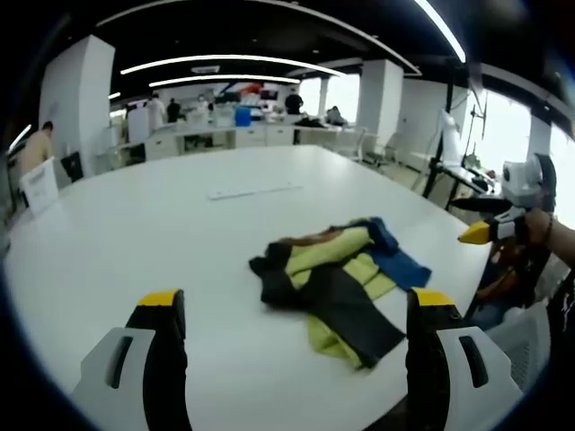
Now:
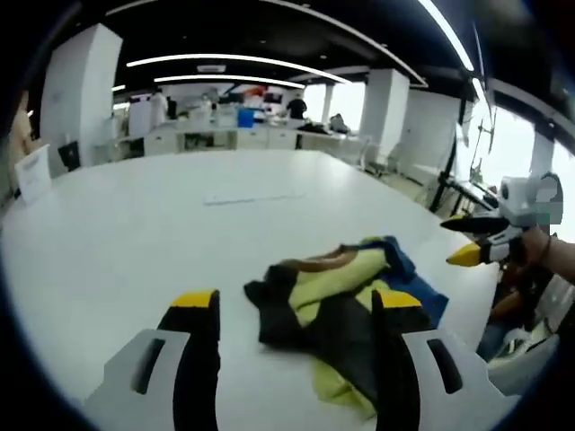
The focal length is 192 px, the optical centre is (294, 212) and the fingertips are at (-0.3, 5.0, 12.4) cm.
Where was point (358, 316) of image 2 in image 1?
[345, 283]
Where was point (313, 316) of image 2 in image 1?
[305, 281]
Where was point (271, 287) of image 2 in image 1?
[270, 260]
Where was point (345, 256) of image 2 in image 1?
[333, 234]
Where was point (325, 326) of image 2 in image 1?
[315, 289]
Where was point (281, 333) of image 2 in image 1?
[279, 295]
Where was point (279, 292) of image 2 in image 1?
[277, 263]
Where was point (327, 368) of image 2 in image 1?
[317, 322]
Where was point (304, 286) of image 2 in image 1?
[297, 258]
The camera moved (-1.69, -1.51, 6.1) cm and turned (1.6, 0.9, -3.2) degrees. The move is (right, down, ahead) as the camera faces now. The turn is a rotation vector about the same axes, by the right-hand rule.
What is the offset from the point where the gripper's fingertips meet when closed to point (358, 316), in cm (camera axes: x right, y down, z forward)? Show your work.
Match in image 1: (345, 283)
Lens distortion: too large to triangulate
Depth by eye ≈ 20.6 cm
Right of the camera ≈ 8.0 cm
Down from the camera ≈ 13.2 cm
Offset = (right, down, depth) - fingertips = (8.0, 13.2, 20.6) - (-0.3, 5.0, 12.4) = (8.3, 8.2, 8.2) cm
Would closing now pinch that exact spot? no
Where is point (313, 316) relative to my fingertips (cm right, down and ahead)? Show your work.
Match in image 1: (305, 281)
Lens distortion: too large to triangulate
Depth by eye ≈ 20.4 cm
Right of the camera ≈ 2.2 cm
Down from the camera ≈ 12.5 cm
Offset = (right, down, depth) - fingertips = (2.2, 12.5, 20.4) - (-0.3, 5.0, 12.4) = (2.5, 7.5, 8.0) cm
Would closing now pinch that exact spot? no
